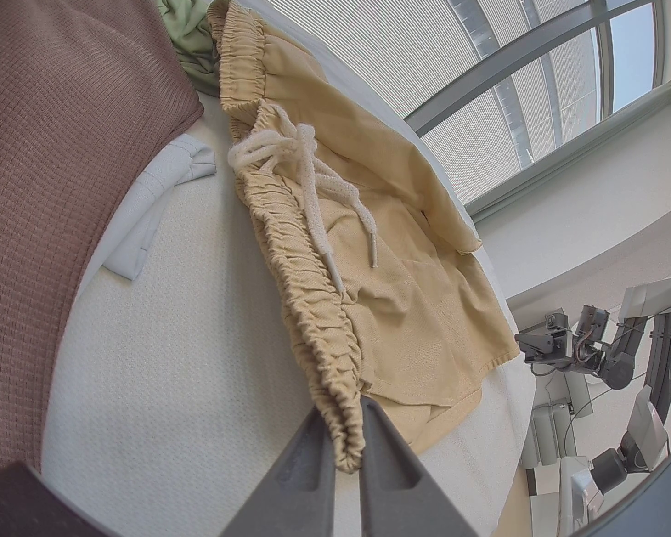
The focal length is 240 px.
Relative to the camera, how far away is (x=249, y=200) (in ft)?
0.34

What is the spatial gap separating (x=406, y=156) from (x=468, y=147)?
1659 millimetres

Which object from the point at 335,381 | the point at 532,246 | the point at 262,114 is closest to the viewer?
the point at 335,381

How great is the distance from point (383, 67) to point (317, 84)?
4.265 ft

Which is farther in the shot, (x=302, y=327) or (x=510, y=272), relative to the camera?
(x=510, y=272)

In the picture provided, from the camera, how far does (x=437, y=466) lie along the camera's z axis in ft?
0.46

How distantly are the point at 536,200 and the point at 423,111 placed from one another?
124.6 cm

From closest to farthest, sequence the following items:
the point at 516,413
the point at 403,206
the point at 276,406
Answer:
the point at 276,406
the point at 403,206
the point at 516,413

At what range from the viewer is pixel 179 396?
6.9 centimetres

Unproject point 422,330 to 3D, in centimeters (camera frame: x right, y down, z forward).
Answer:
(6.4, 4.6, 16.4)

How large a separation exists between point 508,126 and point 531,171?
1.606 ft

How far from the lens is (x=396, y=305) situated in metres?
0.14

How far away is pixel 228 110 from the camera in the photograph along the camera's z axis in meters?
0.12

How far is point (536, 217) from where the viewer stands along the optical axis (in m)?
1.56

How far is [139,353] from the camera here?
0.07 metres

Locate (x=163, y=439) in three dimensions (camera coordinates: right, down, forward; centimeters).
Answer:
(-5.8, 5.6, 5.7)

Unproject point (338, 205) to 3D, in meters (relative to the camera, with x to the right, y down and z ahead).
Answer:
(0.002, -0.038, 0.140)

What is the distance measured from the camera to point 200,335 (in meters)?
0.09

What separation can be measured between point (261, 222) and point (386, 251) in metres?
0.09

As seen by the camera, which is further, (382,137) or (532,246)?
(532,246)

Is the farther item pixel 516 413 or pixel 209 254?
pixel 516 413

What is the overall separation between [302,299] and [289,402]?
0.167ft

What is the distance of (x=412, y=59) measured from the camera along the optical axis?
970mm
